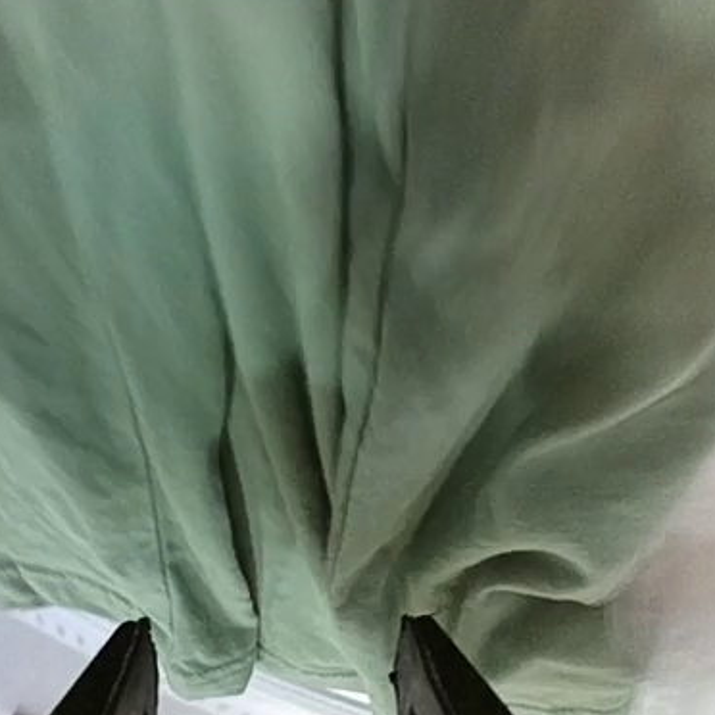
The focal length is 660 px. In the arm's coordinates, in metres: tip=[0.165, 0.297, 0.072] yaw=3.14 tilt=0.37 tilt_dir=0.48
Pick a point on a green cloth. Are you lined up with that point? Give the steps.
Green cloth: pixel (327, 258)
Spot straight below the gripper: (350, 443)
Gap right in the picture ≈ -0.007 m
Gap up in the picture ≈ 0.040 m
Picture right, in the arm's axes = (cos(yaw), sin(yaw)) = (cos(3.14), sin(3.14)) = (-1.000, 0.002)
Picture up, in the arm's axes = (-sin(yaw), cos(yaw)) = (-0.002, -1.000)
Move = gap right * picture right + gap up * picture up = -0.007 * (-1.000, 0.002) + 0.040 * (-0.002, -1.000) = (0.007, -0.040) m
Goal = tip + move = (0.165, 0.297) + (0.007, -0.040) = (0.172, 0.257) m
Distance to move = sqrt(0.007^2 + (-0.040)^2) = 0.041 m
Lined up (within 0.02 m)? 0.041 >= 0.02, so no
